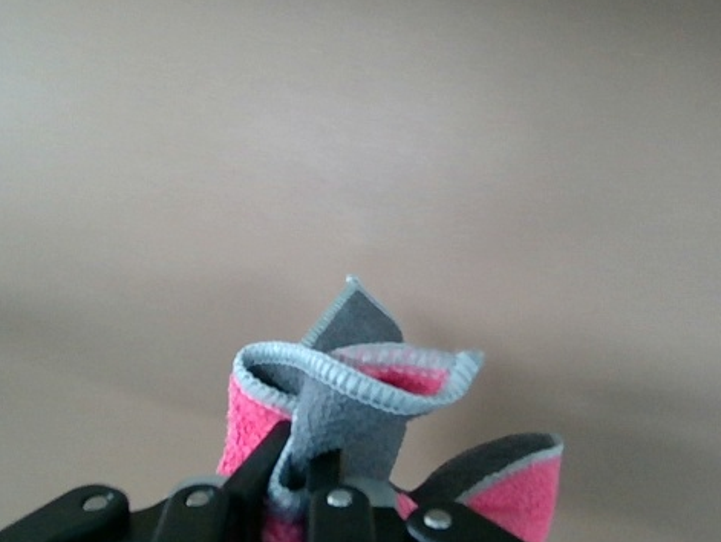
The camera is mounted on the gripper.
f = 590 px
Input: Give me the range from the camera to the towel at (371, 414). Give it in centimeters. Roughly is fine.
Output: 14
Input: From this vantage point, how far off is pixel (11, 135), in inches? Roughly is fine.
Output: 20
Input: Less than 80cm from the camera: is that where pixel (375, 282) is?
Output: yes
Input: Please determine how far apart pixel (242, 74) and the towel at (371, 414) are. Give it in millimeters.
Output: 376
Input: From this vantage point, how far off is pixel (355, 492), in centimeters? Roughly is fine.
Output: 12
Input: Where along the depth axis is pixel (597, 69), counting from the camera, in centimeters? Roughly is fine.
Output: 40
